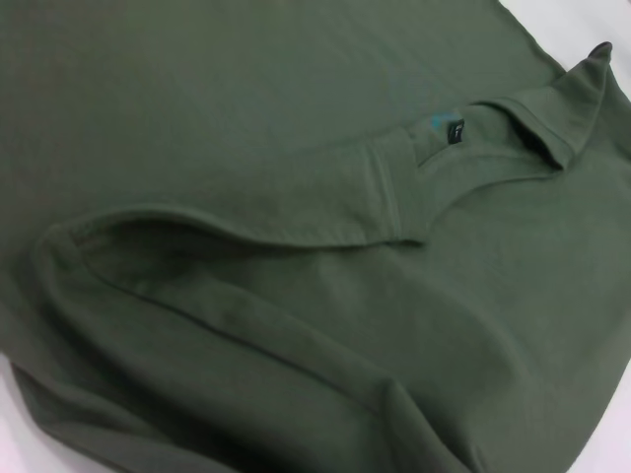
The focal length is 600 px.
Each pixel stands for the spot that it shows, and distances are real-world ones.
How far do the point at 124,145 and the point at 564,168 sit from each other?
30.0 cm

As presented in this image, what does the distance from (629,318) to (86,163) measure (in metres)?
0.318

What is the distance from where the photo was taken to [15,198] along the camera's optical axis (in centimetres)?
21.9

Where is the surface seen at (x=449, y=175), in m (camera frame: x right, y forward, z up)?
(0.083, 0.355, 0.038)

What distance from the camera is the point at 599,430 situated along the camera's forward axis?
314 millimetres

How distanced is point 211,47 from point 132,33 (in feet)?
0.131

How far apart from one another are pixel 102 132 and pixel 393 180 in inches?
5.91

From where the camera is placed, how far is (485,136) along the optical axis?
396 mm

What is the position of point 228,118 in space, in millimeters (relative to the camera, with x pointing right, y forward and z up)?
(-39, 290, 59)

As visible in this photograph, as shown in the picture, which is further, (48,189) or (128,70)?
(128,70)

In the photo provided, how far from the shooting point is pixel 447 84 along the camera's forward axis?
0.408 meters

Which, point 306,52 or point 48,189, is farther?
point 306,52

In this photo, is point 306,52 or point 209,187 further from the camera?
point 306,52

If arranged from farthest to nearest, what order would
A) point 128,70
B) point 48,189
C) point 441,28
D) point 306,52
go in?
point 441,28
point 306,52
point 128,70
point 48,189

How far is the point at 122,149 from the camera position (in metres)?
0.252

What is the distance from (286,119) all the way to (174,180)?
80mm

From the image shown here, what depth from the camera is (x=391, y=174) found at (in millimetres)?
324

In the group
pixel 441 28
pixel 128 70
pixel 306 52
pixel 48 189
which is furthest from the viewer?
pixel 441 28

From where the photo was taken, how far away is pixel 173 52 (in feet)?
0.968

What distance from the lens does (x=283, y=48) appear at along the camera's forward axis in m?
0.339

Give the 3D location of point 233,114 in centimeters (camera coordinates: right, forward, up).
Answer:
(-3.7, 29.3, 6.1)

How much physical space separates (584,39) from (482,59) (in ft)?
0.761

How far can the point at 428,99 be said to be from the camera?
0.387m
